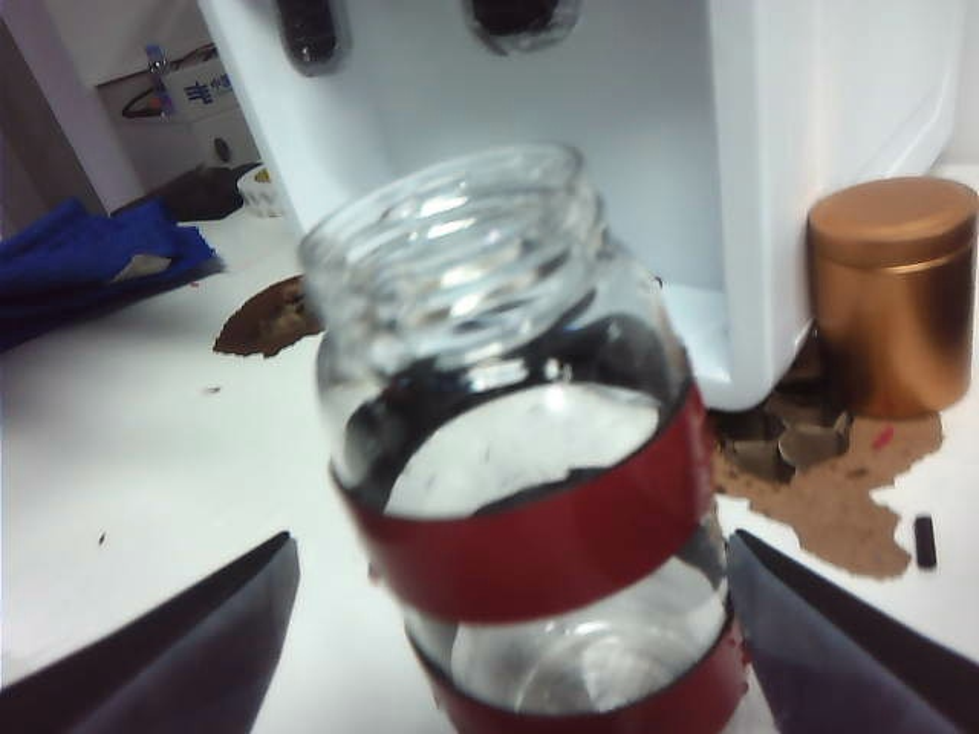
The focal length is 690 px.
Prompt: How far would the fingers have to move in a straight line to touch the copper cylinder at (891, 292) (inches)? Roughly is fine. Answer in JSON.
Response: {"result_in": 7}

Prompt: How far would the fingers have to move in a straight line to touch the bottle at (520, 461) (inches)? Roughly is fine. Answer in JSON.
Response: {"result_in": 1}

